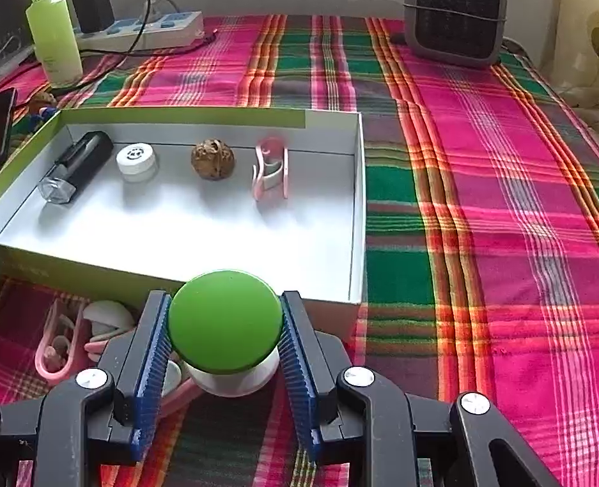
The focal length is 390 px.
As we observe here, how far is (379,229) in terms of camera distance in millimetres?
233

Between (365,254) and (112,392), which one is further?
(365,254)

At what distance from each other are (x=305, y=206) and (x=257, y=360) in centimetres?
15.2

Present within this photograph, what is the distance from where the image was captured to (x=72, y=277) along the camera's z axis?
17.6cm

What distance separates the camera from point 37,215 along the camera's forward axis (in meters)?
0.234

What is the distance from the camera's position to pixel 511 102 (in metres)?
0.347

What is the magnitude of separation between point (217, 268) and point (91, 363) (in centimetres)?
8.5

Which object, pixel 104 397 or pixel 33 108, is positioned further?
pixel 33 108

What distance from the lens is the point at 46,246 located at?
0.217 metres

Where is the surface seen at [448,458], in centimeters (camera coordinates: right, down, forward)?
(3.5, 4.7, 7.3)

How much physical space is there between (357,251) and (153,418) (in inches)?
5.08

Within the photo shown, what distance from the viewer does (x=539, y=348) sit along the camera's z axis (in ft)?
0.586

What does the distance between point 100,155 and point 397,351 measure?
9.54 inches

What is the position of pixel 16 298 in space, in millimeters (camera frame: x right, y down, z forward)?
(-167, 38, 190)

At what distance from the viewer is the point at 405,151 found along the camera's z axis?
0.284m

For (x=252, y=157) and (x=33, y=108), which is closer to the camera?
(x=252, y=157)

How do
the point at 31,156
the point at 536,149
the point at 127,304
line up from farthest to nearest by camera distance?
the point at 536,149 > the point at 31,156 > the point at 127,304

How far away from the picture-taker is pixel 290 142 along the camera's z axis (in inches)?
10.72

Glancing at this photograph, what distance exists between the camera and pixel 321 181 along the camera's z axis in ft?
0.845

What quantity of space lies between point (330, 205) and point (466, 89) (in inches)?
9.25

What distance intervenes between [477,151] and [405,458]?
276mm

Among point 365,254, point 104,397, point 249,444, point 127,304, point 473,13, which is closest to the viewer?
point 104,397

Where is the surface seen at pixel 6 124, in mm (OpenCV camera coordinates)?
(-295, -118, 305)
